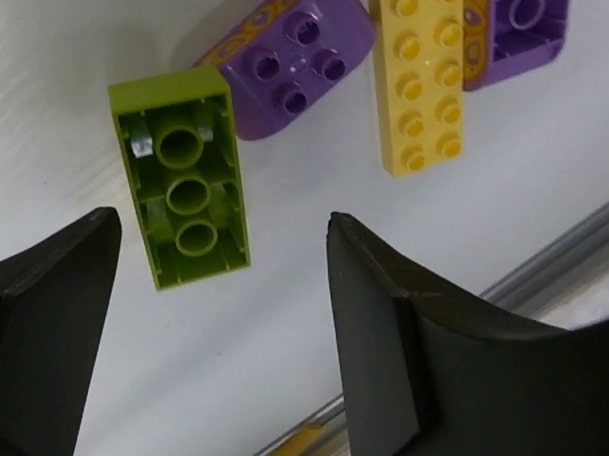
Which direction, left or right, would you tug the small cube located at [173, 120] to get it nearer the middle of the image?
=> Right.
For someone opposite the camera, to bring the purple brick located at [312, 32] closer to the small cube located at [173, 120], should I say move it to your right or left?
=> Right.
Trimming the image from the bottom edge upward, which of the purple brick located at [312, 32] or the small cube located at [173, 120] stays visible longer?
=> The purple brick.
